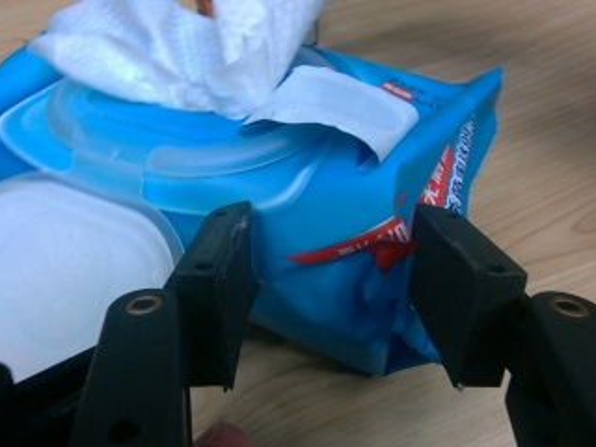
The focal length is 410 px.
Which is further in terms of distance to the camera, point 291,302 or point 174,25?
point 174,25

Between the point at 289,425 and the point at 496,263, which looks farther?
the point at 289,425

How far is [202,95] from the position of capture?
138 mm

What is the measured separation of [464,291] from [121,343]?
0.06m

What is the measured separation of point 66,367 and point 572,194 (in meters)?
0.21

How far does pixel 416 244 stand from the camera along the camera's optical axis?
0.331ft

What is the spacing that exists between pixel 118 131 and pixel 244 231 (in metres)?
0.07

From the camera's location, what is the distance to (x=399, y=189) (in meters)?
0.11

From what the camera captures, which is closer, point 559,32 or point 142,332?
point 142,332

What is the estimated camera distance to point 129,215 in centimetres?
11.8

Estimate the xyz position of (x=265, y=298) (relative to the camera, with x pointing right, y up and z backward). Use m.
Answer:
(-0.010, -0.022, -0.120)

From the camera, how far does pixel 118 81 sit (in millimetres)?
136

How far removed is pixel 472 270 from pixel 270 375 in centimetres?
10.5

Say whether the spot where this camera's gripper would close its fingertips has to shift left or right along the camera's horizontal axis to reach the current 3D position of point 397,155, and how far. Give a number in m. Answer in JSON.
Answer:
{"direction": "right", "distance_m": 0.019}

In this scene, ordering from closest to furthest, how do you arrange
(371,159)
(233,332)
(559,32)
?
(233,332)
(371,159)
(559,32)

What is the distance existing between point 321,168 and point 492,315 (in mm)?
59

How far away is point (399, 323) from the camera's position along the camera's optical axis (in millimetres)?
109

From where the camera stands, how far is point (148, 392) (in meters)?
0.05

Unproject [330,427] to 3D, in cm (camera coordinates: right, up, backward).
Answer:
(1.2, -7.4, -14.6)

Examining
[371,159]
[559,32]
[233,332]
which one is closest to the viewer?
[233,332]

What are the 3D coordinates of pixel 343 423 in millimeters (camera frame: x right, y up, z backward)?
(17, -73, -146)

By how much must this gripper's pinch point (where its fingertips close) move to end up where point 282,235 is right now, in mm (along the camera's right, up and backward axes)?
(-13, 4, 2)

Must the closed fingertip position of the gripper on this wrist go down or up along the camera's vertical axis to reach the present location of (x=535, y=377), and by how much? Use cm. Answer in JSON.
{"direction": "down", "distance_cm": 1.8}

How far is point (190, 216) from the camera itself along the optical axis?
118 mm

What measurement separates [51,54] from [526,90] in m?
0.23

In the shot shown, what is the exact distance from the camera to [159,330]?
0.06 metres

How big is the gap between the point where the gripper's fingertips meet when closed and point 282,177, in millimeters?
25
